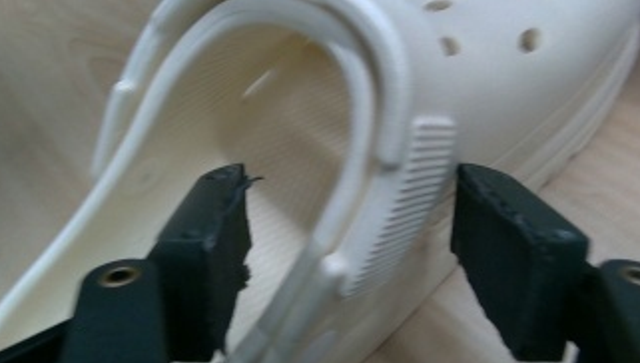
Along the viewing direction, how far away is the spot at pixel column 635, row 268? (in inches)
2.7 in.
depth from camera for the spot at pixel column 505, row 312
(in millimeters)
77 mm.
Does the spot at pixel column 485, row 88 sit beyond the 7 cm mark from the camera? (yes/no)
Yes.
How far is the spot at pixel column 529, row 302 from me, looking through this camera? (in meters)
0.071 m.
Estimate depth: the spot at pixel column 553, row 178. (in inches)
6.2 in.
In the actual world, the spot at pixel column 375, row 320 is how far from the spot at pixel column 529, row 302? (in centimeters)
6.6 cm.
